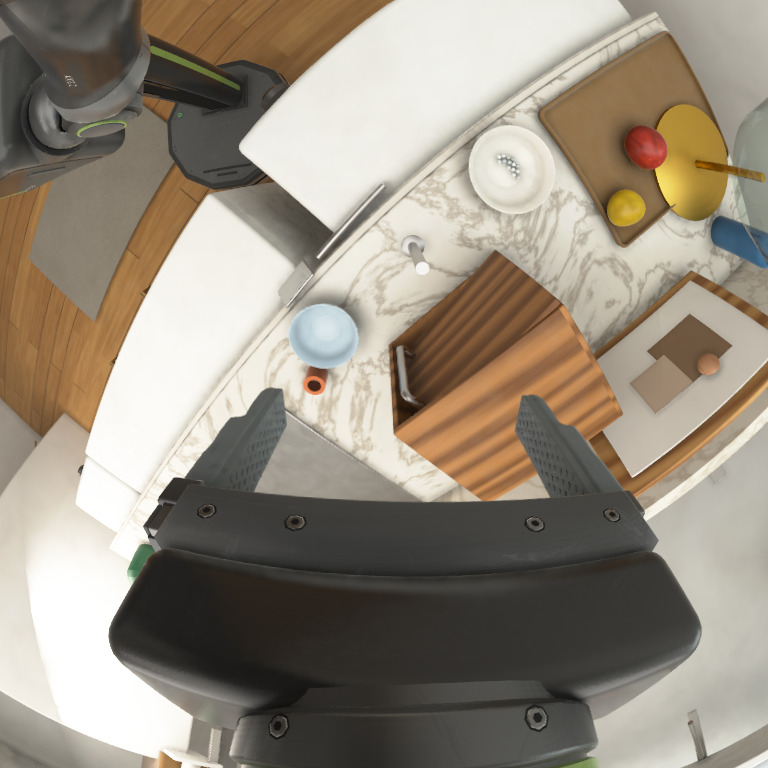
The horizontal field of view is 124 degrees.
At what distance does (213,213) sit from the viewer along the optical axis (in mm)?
609

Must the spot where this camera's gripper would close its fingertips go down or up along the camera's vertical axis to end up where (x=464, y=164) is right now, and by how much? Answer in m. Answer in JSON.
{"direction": "up", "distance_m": 0.405}

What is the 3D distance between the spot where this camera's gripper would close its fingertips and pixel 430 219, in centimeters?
54.3

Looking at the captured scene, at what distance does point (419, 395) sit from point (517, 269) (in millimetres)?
263

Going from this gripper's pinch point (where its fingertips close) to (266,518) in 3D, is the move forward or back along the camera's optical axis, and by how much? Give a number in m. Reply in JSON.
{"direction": "back", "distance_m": 0.095}

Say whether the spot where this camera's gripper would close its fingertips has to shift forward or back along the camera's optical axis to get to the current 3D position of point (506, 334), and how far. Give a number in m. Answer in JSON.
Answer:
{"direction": "forward", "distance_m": 0.298}

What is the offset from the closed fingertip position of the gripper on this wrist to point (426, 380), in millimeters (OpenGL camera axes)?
(63, 18, -434)

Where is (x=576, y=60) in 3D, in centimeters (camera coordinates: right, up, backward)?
(36.3, 61.0, -39.7)

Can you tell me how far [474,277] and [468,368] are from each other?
0.232 m

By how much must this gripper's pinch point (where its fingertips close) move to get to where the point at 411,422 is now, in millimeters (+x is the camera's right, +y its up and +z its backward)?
(30, -42, -339)

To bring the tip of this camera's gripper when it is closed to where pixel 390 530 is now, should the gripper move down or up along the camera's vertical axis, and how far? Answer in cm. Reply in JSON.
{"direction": "down", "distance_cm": 1.7}

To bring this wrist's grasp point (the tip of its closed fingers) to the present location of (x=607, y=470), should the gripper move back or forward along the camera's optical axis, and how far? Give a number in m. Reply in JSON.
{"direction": "back", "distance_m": 0.061}

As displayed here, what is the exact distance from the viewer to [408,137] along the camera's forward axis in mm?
552

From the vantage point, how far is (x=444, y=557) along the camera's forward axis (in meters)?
0.060

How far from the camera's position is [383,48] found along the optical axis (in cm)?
44.6

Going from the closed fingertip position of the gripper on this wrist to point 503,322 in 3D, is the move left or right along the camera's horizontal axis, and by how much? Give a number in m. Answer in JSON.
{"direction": "right", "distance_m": 0.161}

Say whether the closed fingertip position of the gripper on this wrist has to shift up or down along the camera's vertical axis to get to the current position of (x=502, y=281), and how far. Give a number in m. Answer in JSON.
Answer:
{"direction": "up", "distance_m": 0.179}

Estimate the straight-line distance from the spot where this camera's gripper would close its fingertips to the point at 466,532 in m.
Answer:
0.099

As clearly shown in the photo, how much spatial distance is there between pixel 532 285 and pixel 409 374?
0.955ft

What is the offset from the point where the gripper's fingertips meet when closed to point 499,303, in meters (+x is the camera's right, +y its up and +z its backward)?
(0.168, 0.136, -0.352)
